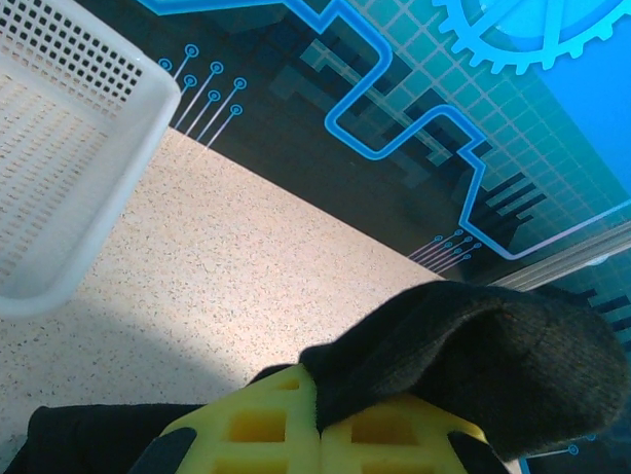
How far back from the lens is the spot at pixel (367, 288)? Use a full sentence.
Along the camera's viewing axis, the spot at pixel (367, 288) is 73.2 cm out.

What depth does the camera see the spot at pixel (288, 219) at? Use a full sentence.
Looking through the camera, the spot at pixel (288, 219) is about 67.8 cm away.

Looking at this photo, what's the depth of the spot at pixel (319, 171)? Use a full sentence.
The spot at pixel (319, 171) appears at a camera distance of 68.4 cm.

how far the spot at pixel (156, 118) from the spot at pixel (137, 332)
Use a full sentence.
The real-world distance between the spot at pixel (156, 118) and the spot at pixel (137, 332) is approximately 23.3 cm.

Let me know the depth of the spot at pixel (588, 233). Use a full sentence.
Measured from the camera, the spot at pixel (588, 233) is 85.7 cm away.

